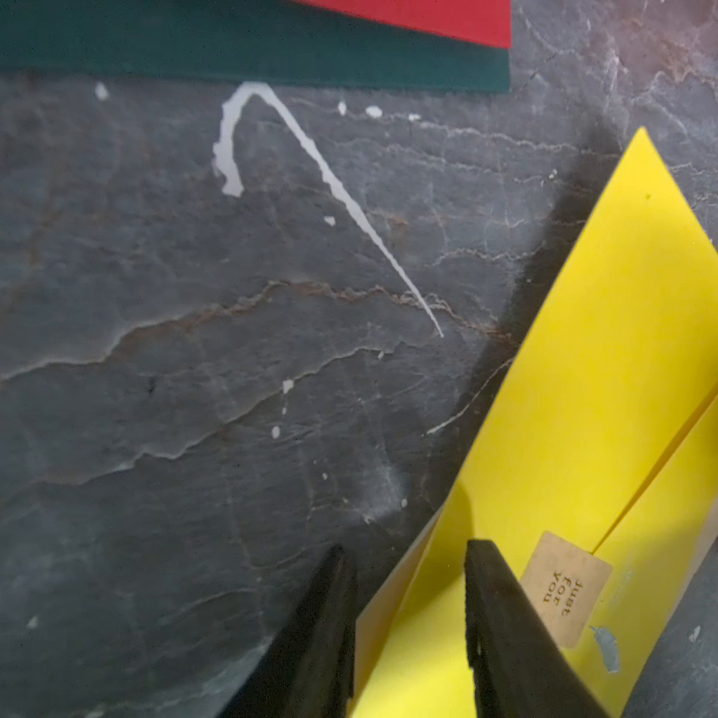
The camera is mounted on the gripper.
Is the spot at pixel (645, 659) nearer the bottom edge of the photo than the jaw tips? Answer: yes
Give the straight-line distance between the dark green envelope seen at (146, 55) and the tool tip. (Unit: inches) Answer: around 4.4 inches
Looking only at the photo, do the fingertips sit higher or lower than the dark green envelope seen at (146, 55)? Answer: lower
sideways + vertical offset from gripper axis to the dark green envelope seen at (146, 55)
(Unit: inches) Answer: left 1.9 inches, up 3.9 inches
